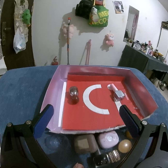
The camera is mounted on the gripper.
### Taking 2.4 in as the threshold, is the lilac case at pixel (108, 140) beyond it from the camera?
Yep

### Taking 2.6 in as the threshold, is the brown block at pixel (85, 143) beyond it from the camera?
Yep

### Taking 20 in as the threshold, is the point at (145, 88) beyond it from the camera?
Nope

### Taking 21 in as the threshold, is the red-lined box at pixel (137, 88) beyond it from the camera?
Nope

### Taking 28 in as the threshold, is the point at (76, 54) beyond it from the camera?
Yep

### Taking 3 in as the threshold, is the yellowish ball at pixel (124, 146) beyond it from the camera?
Yep

